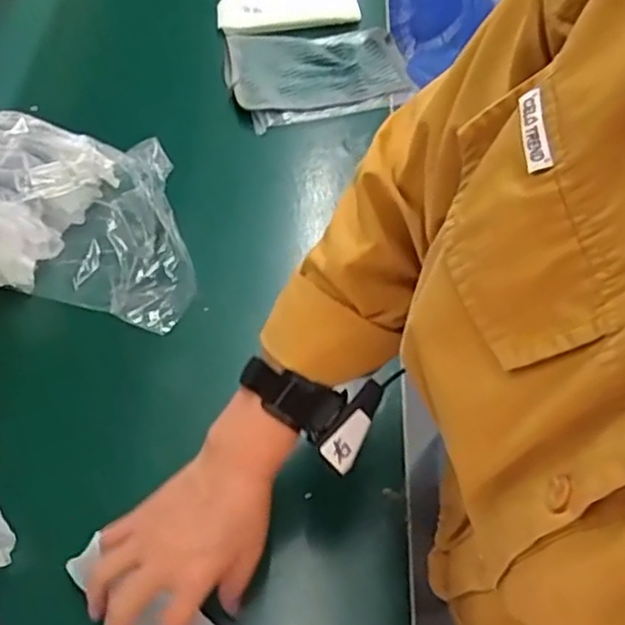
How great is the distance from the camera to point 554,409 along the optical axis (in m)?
0.25

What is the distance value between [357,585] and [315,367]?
19.5 centimetres

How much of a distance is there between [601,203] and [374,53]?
2.303ft

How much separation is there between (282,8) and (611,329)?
0.84 m

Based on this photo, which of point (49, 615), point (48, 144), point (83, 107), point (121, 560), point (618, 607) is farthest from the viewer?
point (83, 107)

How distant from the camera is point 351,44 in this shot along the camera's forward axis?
0.89 meters

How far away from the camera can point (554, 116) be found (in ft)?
0.81

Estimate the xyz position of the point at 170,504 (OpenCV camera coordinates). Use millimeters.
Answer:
(-97, 131, 457)

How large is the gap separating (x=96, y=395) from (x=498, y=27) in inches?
22.47

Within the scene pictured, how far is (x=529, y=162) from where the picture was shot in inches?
9.90

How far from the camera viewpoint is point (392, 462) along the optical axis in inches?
22.74

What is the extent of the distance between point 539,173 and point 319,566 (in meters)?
0.39

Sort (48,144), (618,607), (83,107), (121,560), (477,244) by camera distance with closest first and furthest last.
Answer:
1. (618,607)
2. (477,244)
3. (121,560)
4. (48,144)
5. (83,107)

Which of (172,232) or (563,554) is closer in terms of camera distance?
(563,554)

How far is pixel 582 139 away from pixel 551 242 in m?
0.04

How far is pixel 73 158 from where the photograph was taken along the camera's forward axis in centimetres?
67.2

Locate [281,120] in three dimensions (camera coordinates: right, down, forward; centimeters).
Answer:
(-3.7, -22.9, 82.6)

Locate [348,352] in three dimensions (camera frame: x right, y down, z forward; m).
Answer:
(0.024, 0.027, 0.454)

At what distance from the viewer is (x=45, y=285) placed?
67.1 cm

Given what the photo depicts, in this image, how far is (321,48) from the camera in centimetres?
88.7

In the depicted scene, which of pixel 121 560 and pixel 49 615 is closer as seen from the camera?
pixel 121 560

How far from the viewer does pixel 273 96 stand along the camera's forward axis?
0.84 m

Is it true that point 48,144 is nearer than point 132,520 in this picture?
No
